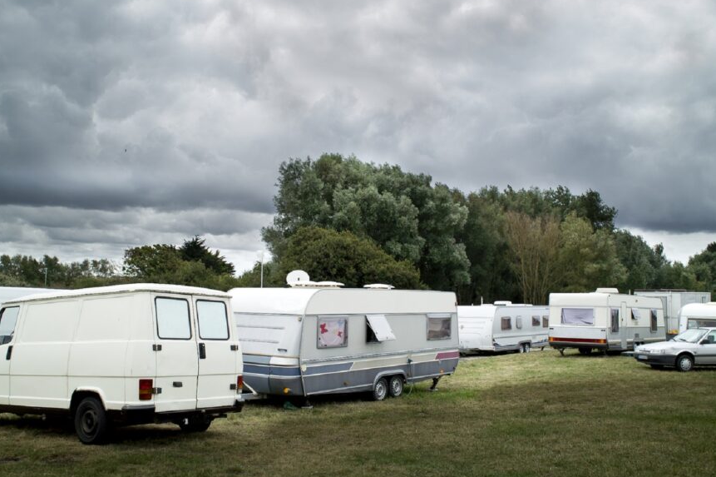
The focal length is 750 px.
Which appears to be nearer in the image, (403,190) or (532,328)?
(532,328)

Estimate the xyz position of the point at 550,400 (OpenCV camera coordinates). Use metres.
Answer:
(4.53, 3.82, 17.65)

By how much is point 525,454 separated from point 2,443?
315 inches

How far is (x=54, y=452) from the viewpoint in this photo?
10948 millimetres

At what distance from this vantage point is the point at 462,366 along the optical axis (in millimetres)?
28673

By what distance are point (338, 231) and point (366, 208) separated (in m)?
2.62

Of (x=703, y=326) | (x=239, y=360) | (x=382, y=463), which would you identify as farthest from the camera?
(x=703, y=326)

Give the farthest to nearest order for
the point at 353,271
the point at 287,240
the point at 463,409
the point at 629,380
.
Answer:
the point at 287,240
the point at 353,271
the point at 629,380
the point at 463,409

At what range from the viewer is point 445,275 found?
189 ft

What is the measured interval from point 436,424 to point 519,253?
53.5 metres

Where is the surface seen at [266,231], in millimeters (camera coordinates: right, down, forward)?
(-6784, -554, 55470)

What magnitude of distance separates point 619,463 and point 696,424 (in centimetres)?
437

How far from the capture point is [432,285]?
57.4 meters

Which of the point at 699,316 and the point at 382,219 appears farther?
the point at 382,219

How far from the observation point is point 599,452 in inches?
436

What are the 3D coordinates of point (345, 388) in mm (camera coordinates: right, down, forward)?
(-287, 3451, 17270)

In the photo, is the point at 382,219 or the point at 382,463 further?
the point at 382,219

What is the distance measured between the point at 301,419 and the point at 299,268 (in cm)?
2796

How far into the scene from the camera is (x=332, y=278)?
43.2 metres

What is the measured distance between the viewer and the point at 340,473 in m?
9.82

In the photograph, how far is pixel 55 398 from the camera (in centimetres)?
1198

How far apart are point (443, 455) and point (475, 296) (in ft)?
195

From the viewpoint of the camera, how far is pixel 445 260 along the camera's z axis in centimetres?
5561
